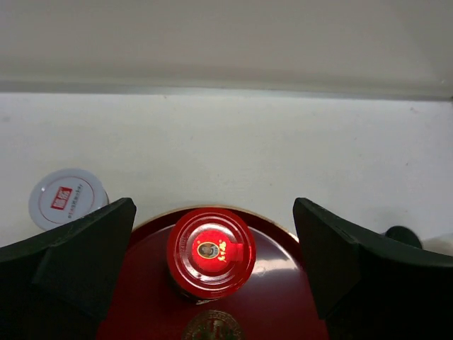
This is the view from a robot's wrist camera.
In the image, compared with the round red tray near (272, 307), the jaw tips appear higher.
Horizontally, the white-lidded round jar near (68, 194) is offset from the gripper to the left.
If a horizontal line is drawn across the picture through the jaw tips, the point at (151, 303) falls below it.
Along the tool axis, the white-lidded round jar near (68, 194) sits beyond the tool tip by 2.3 inches.
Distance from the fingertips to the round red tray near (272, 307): 9.0 inches.
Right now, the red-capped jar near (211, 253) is 2.6 inches from the gripper tips.
